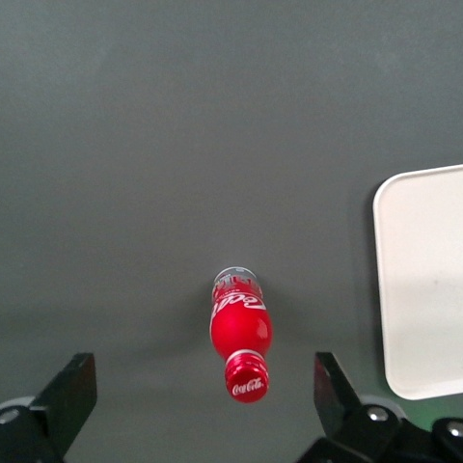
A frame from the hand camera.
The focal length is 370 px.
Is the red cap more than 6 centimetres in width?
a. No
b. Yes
a. No
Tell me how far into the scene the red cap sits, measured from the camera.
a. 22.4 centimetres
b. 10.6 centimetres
a. 22.4 centimetres
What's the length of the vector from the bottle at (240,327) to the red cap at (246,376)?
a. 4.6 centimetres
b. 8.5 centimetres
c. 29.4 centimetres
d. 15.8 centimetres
a. 4.6 centimetres
